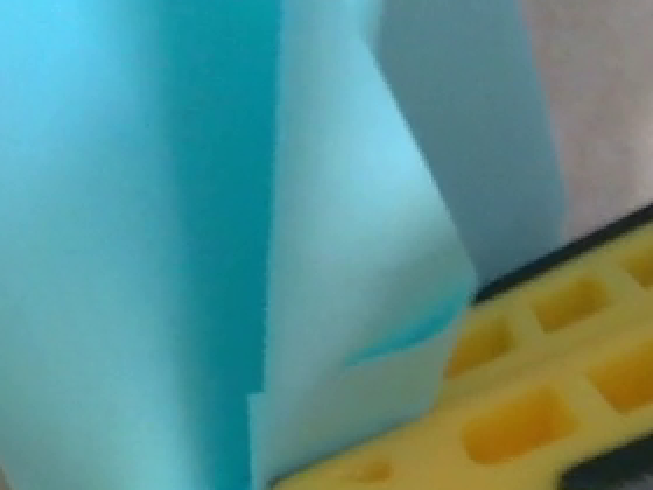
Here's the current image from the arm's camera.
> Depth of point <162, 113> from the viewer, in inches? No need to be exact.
Maybe 4 in.
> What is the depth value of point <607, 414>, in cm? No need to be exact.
Somewhere near 9 cm.
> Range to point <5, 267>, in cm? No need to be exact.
9 cm from the camera.
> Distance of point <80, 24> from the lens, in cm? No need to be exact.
I'd estimate 9 cm.
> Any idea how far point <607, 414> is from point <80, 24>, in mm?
Looks like 64 mm.
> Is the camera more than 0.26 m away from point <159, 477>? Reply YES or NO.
NO.
